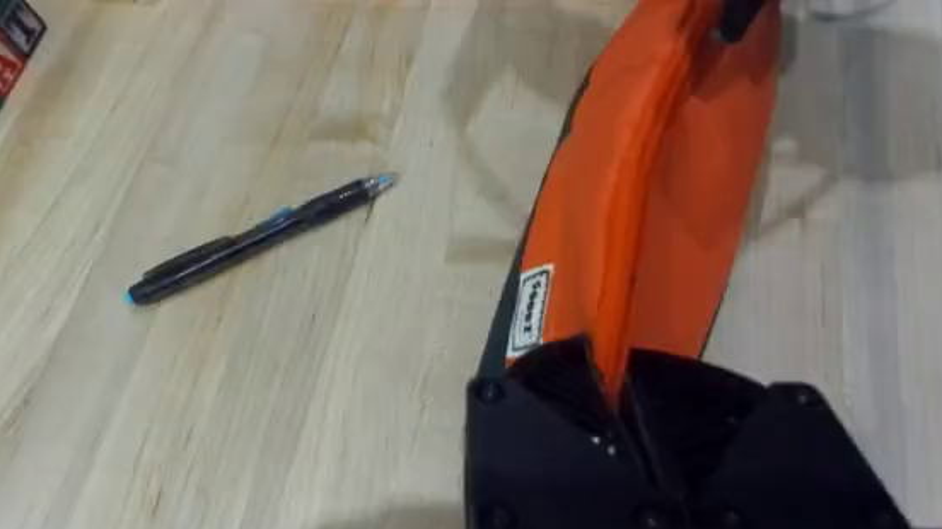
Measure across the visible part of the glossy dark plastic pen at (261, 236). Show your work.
Actual size ≈ 14.6 cm
Edges: (128, 295), (396, 177)
Size in the image = sqrt((396 - 128)^2 + (295 - 177)^2) = 293 px
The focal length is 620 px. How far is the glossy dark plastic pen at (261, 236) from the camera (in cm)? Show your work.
Distance = focal length * actual size / size in the image = 620 * 14.6 / 293 = 30.9 cm
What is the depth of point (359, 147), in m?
0.34
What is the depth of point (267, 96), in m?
0.36
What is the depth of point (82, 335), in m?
0.31
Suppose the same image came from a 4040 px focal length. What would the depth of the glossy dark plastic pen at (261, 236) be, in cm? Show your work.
Distance = focal length * actual size / size in the image = 4040 * 14.6 / 293 = 201.3 cm
